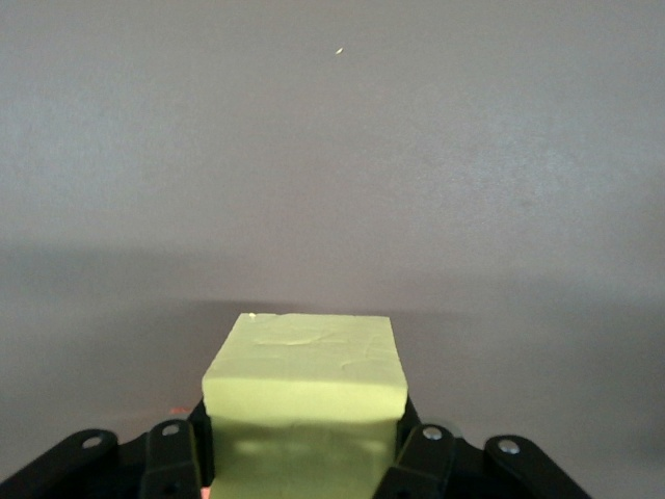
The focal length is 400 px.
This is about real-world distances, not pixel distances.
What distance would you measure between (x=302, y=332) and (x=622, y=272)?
9.80 inches

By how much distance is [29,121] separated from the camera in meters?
0.24

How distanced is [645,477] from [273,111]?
1.219 ft

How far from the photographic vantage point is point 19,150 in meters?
0.24

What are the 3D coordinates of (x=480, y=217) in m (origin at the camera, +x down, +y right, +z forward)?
(-0.024, 0.097, 0.269)

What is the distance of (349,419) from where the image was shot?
126 millimetres

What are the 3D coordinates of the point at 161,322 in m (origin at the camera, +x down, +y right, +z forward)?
(0.045, -0.113, 0.261)

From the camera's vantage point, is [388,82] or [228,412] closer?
[228,412]

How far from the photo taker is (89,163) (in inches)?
9.78

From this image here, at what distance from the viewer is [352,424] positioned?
0.13 metres

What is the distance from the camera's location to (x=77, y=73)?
243 millimetres

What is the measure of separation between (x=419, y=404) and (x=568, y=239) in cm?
15.3

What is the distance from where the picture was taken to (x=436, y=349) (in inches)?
10.85

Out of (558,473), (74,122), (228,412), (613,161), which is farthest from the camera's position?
(613,161)

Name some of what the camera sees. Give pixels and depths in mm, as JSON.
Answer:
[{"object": "yellow block", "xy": [300, 385], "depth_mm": 120}]

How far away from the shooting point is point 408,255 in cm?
26.8

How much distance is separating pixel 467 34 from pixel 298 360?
0.24 meters
